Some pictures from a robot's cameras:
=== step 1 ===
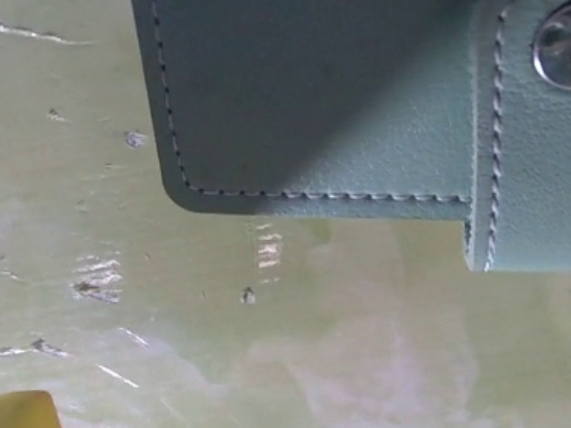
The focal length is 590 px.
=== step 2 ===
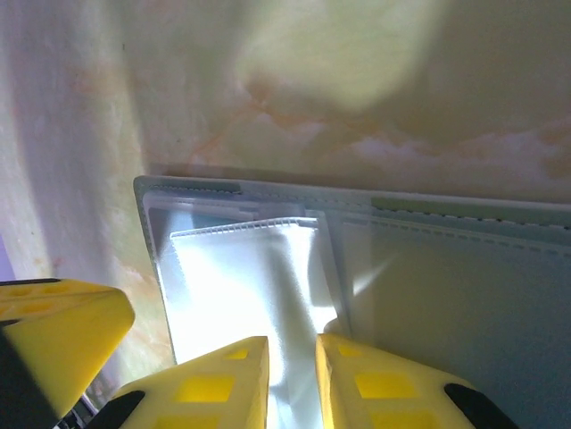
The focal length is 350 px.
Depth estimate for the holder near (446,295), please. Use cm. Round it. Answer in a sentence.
Along the camera's viewing axis, the holder near (446,295) is 7 cm out.

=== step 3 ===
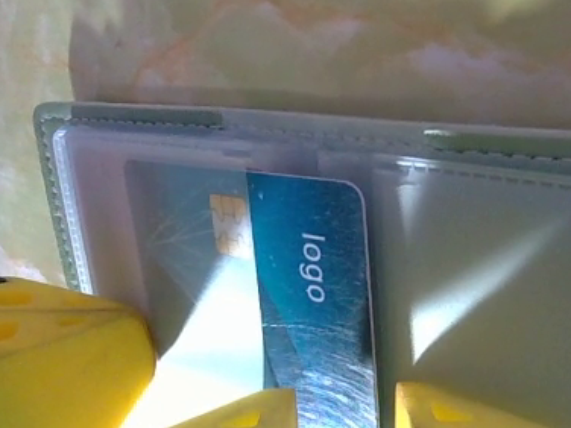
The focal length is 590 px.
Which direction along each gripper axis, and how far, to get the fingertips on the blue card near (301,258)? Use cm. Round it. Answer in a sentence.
In the end effector's own frame, reaching the blue card near (301,258) takes a move of 1 cm left, 2 cm up and 1 cm forward.

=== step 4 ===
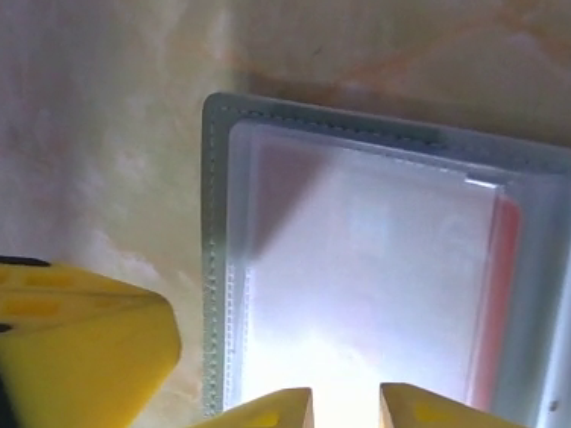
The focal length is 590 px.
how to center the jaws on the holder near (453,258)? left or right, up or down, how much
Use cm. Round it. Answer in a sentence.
To face the holder near (453,258) head-on, the hand should translate 2 cm right and 2 cm up.

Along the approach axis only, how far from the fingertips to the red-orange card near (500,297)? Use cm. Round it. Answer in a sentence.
Along the tool axis, the red-orange card near (500,297) sits beyond the tool tip by 1 cm.

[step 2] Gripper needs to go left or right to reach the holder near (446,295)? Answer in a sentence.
In the photo, the holder near (446,295) is found to the right of the gripper.

